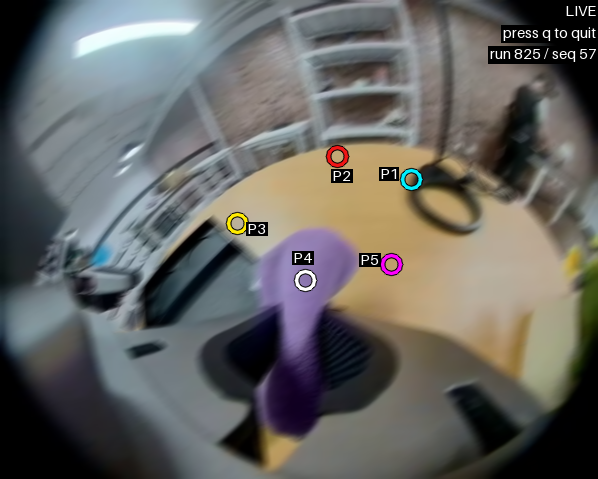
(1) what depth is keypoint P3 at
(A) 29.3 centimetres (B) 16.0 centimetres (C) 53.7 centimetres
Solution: A
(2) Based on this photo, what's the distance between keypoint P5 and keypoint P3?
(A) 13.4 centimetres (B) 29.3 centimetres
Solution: B
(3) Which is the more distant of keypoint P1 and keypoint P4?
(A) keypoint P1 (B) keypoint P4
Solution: A
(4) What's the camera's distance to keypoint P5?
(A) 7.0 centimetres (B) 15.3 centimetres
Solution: B
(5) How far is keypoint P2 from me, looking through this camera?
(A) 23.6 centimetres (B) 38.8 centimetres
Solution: B
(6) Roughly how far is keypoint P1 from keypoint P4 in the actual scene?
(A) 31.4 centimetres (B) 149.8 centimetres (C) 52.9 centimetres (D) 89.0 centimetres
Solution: A
